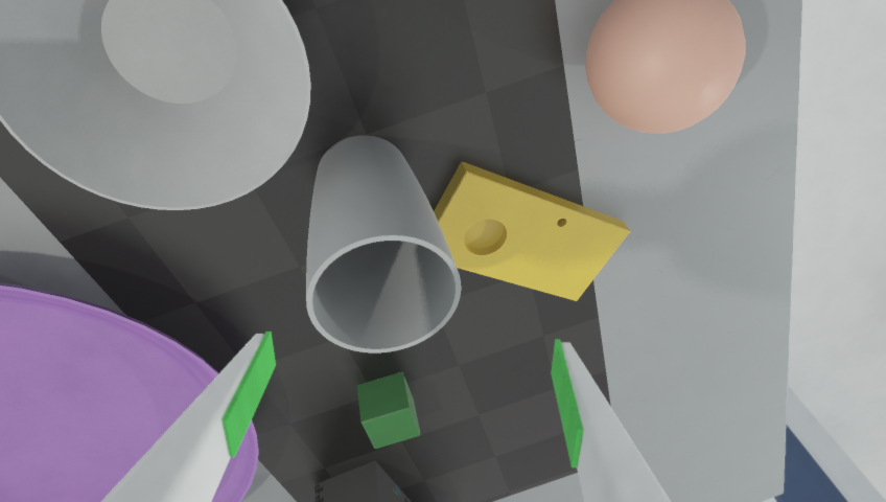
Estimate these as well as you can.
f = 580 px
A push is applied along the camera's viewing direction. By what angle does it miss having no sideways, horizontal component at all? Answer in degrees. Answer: 39 deg.
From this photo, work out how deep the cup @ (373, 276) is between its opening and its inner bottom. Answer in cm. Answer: 7.6 cm.
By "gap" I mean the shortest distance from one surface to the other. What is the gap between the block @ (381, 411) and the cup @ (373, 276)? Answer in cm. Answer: 10.9 cm.
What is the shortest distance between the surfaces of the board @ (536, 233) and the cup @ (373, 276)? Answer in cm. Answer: 1.7 cm.
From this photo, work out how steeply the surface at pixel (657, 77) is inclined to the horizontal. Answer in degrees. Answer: 35 deg.
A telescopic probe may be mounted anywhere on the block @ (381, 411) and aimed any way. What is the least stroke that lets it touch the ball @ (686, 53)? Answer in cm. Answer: 18.6 cm.
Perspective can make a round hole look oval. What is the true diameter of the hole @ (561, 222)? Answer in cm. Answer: 0.5 cm.
